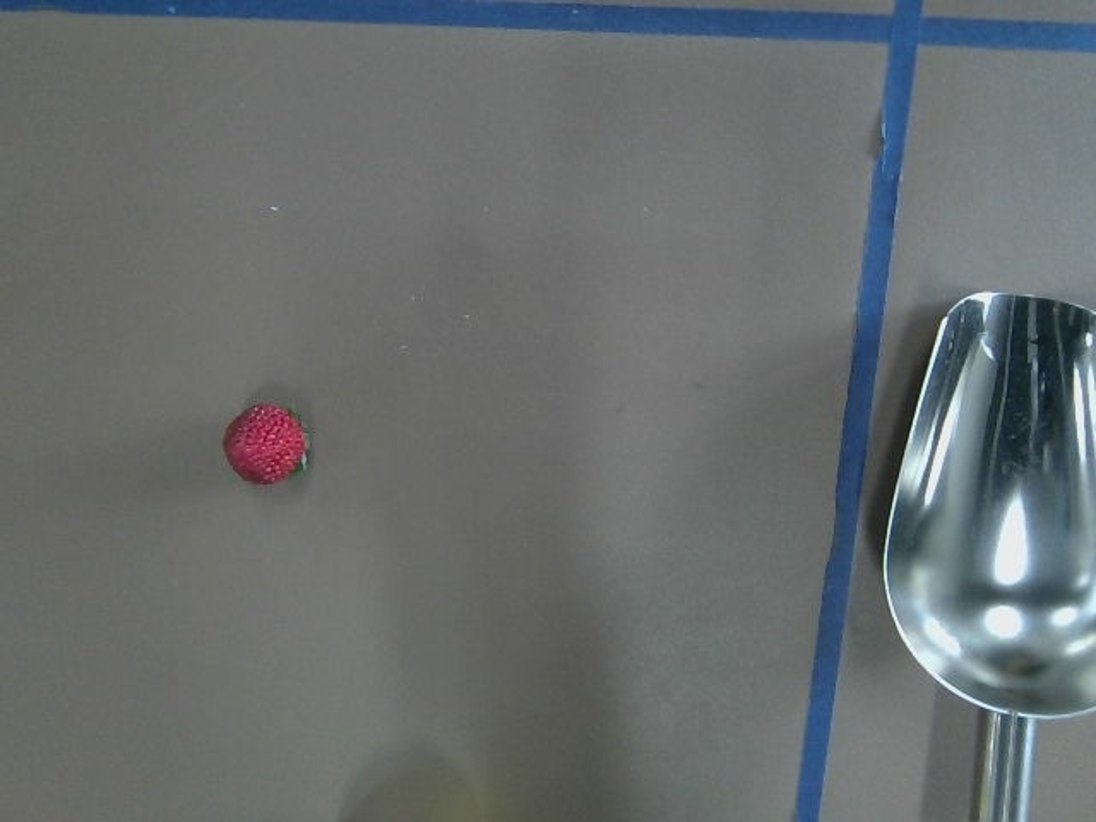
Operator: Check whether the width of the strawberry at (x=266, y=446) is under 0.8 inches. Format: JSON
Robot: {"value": false}
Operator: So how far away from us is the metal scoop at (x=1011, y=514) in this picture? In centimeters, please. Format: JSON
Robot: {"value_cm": 28.8}
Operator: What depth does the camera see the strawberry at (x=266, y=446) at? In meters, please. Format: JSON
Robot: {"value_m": 0.312}
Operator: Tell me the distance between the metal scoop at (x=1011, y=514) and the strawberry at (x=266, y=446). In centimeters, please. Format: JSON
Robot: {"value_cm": 28.2}
